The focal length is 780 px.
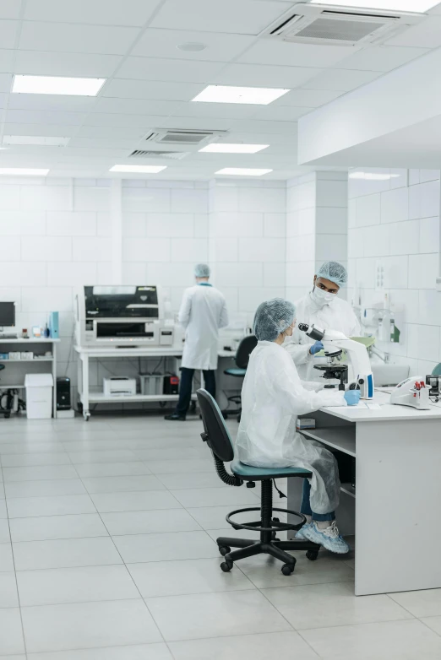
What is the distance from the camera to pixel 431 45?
12.1ft

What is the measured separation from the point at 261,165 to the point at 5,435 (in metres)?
3.48

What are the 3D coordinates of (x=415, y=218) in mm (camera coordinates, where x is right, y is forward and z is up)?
(1389, 5527, 798)

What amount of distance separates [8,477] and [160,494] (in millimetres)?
1189

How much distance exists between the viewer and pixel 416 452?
3.37 metres

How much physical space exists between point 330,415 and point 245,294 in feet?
14.8

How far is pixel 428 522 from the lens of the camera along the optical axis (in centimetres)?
338

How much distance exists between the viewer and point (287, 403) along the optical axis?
11.6ft

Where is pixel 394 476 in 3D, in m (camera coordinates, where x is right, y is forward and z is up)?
(0.75, 3.34, -0.63)

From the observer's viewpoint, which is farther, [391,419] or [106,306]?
[106,306]

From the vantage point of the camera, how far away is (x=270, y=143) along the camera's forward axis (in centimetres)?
629

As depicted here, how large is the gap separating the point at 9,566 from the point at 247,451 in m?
1.24

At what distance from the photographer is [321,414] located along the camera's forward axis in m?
4.04

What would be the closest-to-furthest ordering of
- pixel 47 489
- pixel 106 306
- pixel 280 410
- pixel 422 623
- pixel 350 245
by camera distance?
pixel 422 623 < pixel 280 410 < pixel 47 489 < pixel 350 245 < pixel 106 306

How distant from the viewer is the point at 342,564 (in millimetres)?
3715

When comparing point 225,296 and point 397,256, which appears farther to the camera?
point 225,296

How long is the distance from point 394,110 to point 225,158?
125 inches

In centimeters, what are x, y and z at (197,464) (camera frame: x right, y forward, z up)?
(-18, 587, -102)

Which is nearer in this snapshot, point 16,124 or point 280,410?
point 280,410

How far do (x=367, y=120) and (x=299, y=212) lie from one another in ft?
12.8

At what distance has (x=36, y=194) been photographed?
326 inches

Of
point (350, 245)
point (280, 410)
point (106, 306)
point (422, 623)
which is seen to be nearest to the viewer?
point (422, 623)

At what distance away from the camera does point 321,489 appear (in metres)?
3.59
